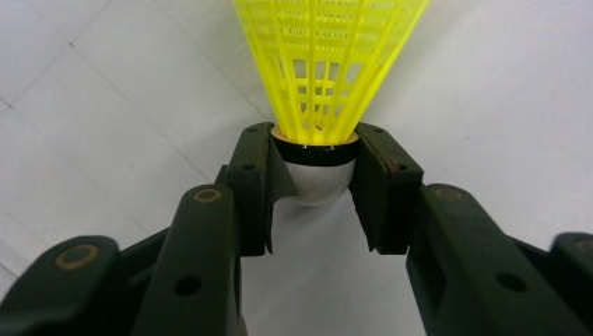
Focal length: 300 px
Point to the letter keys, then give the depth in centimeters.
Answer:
I'd need a view that shows the letter keys, and this one doesn't.
